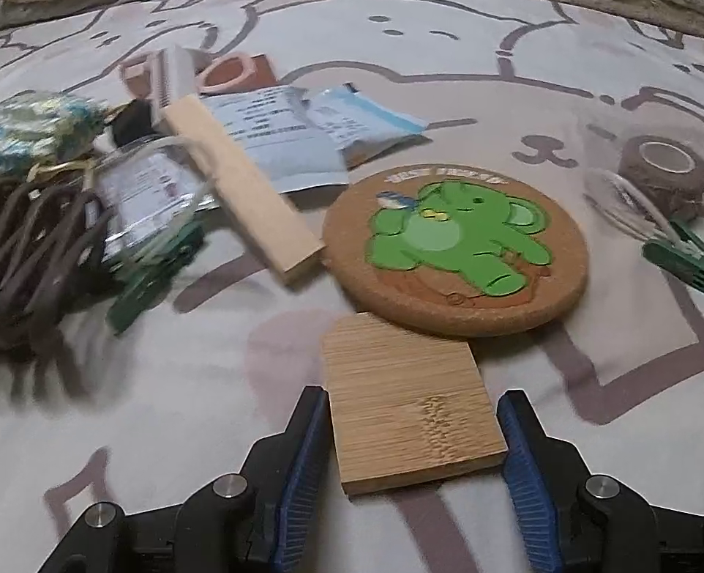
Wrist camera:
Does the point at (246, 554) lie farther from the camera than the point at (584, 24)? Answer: No
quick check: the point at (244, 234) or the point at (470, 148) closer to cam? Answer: The point at (244, 234)
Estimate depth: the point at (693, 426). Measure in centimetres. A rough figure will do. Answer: 10 centimeters
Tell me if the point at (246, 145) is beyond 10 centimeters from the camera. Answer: Yes
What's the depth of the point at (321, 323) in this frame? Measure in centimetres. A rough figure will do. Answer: 14 centimeters
